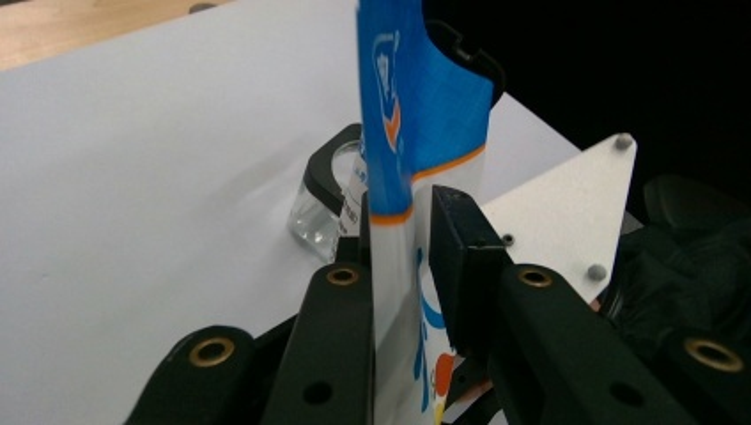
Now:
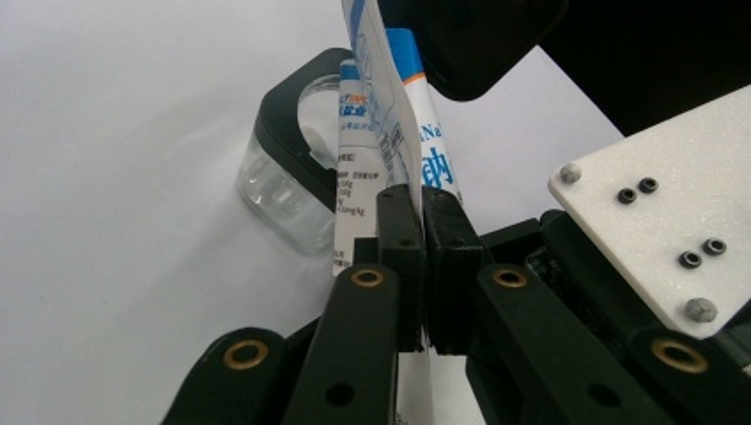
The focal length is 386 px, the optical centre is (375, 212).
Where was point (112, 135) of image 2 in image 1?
[202, 192]
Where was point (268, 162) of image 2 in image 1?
[314, 206]
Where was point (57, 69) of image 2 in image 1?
[168, 151]
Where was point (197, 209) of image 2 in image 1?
[260, 242]
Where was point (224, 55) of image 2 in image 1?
[276, 133]
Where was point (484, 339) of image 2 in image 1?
on the gripper
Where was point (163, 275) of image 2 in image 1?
[238, 289]
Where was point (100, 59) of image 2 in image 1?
[193, 142]
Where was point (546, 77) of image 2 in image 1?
[535, 131]
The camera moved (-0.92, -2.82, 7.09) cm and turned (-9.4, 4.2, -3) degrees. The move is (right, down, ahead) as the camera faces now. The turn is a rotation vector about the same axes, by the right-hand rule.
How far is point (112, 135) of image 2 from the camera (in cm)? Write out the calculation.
In image 1: (202, 192)
Lens distortion: small
With the camera's turn undone = (202, 192) rotated by (9.4, -4.2, 3) degrees = (165, 115)
Parallax in x = 165 - 112 = 53 px
Pixels from centre = 165 - 375 = -210 px
Depth = (focal length * move right - pixels from centre * move ahead) / parallax = (386 * (-0.92) - (-210) * 7.09) / 53 = (-355.12 - (-1488.9)) / 53 = 1133.78 / 53 = 21.4 cm
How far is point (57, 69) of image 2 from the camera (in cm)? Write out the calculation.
In image 1: (168, 151)
Lens distortion: small
With the camera's turn undone = (168, 151) rotated by (9.4, -4.2, 3) degrees = (125, 67)
Parallax in x = 125 - 57 = 68 px
Pixels from centre = 125 - 375 = -250 px
Depth = (focal length * move right - pixels from centre * move ahead) / parallax = (386 * (-0.92) - (-250) * 7.09) / 68 = (-355.12 - (-1772.5)) / 68 = 1417.38 / 68 = 20.8 cm
